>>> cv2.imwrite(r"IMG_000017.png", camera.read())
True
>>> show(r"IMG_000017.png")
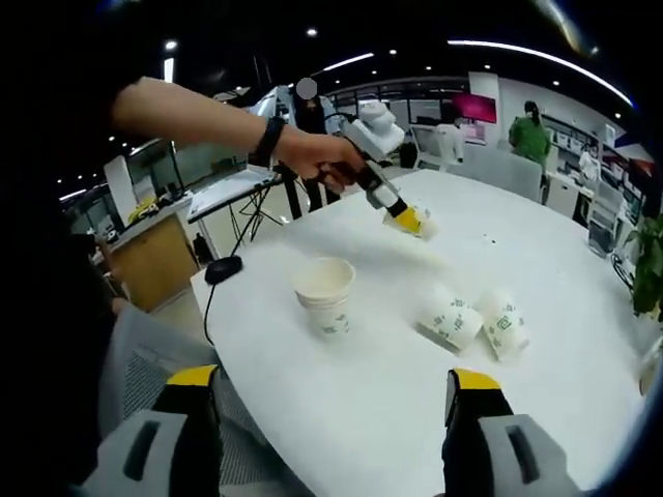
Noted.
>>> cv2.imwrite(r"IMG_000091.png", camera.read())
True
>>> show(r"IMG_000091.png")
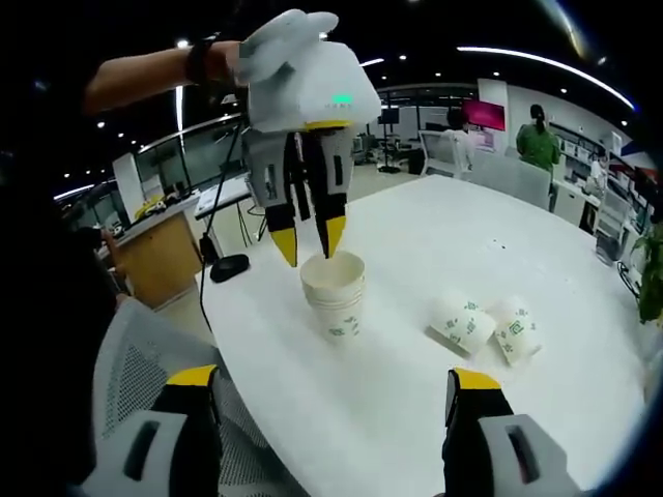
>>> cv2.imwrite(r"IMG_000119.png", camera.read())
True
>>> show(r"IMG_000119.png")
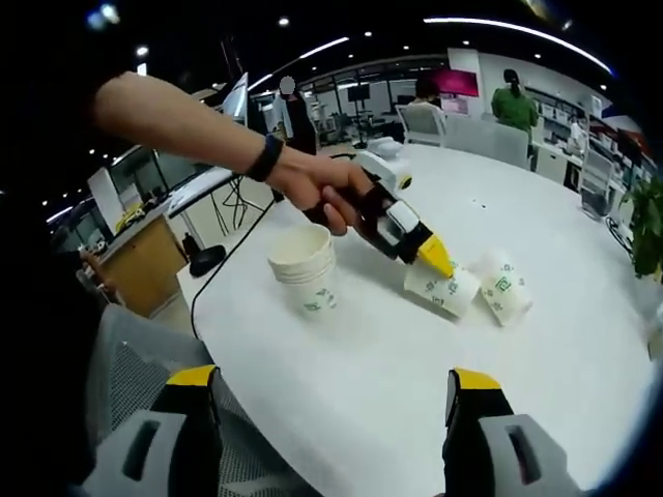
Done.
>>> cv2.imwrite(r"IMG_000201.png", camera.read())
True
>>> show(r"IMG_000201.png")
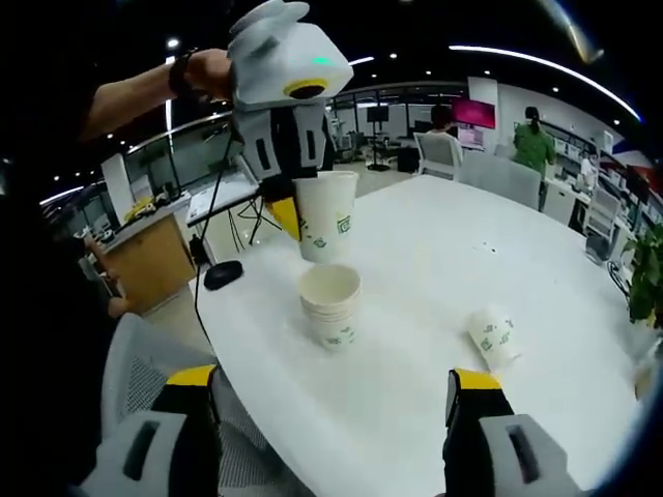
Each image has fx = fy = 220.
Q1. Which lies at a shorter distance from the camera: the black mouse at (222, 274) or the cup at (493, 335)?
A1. the cup

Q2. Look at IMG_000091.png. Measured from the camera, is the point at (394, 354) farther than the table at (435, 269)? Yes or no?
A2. no

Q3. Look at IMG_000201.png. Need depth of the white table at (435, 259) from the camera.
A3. 44.1 cm

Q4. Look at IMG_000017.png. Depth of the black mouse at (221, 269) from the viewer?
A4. 44.5 cm

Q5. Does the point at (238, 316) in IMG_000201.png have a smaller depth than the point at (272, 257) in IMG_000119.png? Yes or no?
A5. no

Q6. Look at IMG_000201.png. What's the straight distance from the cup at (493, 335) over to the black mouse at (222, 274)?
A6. 51.2 cm

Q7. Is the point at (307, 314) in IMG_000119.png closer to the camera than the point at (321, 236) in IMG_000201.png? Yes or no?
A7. no

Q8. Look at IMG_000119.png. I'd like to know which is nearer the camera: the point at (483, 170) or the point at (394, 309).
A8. the point at (394, 309)

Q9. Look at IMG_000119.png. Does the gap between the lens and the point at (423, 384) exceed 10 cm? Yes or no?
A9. yes

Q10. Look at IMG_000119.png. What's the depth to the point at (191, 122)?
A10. 15.9 cm

